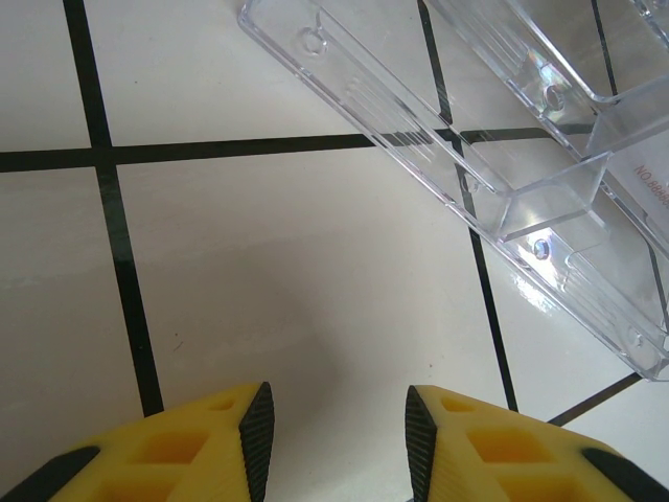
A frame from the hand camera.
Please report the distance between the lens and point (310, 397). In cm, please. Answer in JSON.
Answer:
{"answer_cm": 10.2}
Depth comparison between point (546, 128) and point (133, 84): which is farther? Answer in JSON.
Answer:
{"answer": "point (546, 128)"}
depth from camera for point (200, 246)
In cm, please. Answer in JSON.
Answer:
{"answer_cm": 9.5}
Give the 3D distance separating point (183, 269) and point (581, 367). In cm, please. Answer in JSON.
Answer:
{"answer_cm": 14.0}
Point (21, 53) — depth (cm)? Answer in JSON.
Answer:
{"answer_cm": 8.4}
